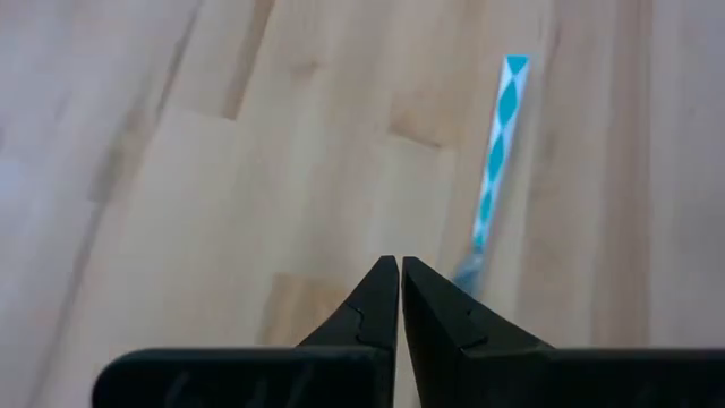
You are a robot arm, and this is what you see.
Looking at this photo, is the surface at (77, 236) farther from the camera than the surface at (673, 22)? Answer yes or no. no
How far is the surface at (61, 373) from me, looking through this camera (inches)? around 7.2 inches
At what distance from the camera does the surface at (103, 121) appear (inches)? around 8.3 inches
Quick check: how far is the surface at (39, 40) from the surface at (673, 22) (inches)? around 16.0 inches
